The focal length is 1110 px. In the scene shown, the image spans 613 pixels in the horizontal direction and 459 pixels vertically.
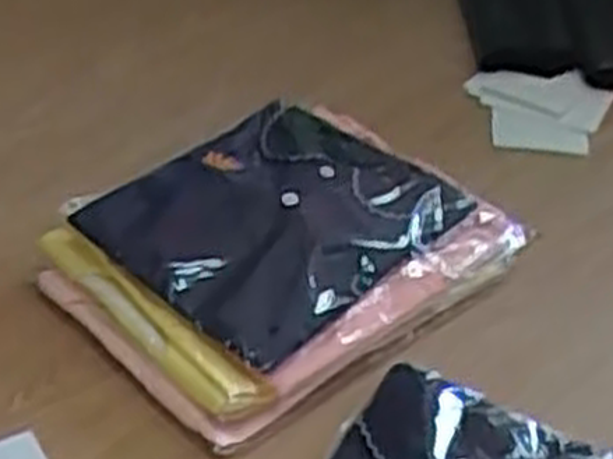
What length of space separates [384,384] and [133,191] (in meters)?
0.24

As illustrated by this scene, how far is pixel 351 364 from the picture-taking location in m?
0.79

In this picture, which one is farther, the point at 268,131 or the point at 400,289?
the point at 268,131

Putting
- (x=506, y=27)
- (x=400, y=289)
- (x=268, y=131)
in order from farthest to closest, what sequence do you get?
1. (x=506, y=27)
2. (x=268, y=131)
3. (x=400, y=289)

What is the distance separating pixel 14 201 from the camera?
2.951 feet

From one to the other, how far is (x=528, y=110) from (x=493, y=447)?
0.42 m

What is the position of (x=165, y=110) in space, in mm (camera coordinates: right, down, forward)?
(-134, -113, 1051)

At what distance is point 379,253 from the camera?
83.2cm

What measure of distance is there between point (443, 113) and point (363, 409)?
14.45 inches

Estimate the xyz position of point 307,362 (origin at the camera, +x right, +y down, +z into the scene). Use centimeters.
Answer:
(0.0, 9.1, 77.0)

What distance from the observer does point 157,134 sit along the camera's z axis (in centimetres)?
101.1

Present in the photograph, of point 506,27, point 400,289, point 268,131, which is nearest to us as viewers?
point 400,289

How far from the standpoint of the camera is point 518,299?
0.86m

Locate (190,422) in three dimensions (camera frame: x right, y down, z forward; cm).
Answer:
(-7.8, 13.0, 74.7)

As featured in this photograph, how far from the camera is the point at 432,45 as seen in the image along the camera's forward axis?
1.09 metres

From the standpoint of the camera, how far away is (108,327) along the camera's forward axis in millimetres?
803

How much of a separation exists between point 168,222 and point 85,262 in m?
0.07

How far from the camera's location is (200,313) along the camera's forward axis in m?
0.77

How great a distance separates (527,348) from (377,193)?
0.16 metres

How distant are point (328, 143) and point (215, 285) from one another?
191mm

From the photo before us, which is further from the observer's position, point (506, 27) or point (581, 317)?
point (506, 27)

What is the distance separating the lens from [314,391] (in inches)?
30.20
